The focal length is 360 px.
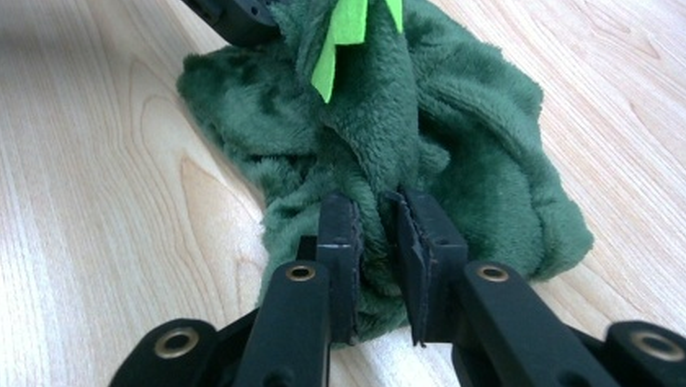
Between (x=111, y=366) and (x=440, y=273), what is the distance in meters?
0.120

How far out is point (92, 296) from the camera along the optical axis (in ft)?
0.432

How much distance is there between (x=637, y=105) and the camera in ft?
0.661

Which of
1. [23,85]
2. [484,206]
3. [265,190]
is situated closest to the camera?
[484,206]

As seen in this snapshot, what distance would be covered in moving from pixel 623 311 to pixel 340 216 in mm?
139

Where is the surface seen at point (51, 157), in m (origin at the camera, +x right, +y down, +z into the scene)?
(-0.130, -0.016, 0.157)

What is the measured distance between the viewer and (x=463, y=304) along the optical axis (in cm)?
6.5

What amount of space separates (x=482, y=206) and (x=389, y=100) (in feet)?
0.182

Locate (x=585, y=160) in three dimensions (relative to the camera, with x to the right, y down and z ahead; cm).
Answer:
(12.4, -1.7, 18.1)

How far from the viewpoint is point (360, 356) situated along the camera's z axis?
5.10 inches

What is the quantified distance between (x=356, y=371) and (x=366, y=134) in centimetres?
8.7

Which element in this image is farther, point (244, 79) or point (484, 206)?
point (244, 79)

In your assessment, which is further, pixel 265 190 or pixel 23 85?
pixel 23 85

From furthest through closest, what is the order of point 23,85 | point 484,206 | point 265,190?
point 23,85 > point 265,190 > point 484,206

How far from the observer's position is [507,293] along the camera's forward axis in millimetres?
61

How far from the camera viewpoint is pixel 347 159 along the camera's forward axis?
0.100 m

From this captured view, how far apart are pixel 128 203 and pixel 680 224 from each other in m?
0.253

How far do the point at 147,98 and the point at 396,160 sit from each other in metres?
0.143

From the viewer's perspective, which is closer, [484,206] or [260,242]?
[484,206]

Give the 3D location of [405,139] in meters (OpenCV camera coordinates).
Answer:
(0.017, -0.014, 0.094)

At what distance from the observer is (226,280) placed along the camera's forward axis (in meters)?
0.139

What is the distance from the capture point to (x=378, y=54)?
0.303 ft

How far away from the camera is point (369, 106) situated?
94 millimetres
